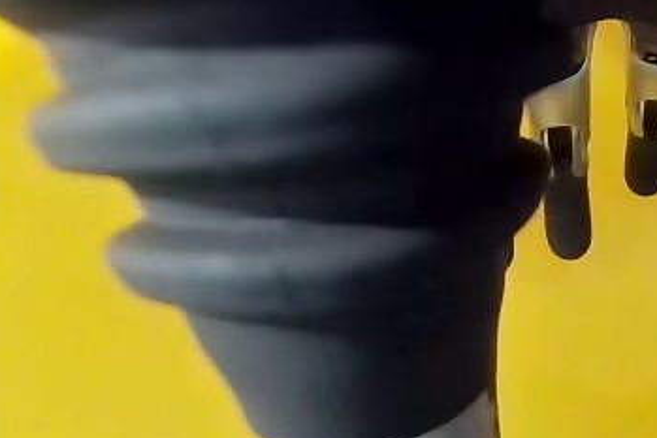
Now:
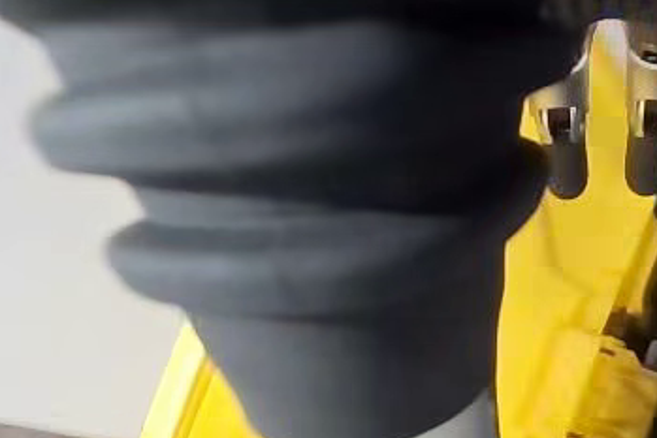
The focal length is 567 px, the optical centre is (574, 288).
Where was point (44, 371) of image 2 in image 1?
out of view
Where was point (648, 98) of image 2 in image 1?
on the gripper
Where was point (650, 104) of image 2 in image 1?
on the gripper
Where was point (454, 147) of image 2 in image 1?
on the gripper
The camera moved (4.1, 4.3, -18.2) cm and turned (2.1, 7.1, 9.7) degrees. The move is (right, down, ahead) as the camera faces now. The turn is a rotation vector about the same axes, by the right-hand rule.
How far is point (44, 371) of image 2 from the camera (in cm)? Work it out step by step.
In image 1: out of view, so can't triangulate
Depth ≈ 27.4 cm
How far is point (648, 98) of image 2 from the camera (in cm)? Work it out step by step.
In image 1: it moves with the camera, so can't triangulate
Depth ≈ 14.5 cm
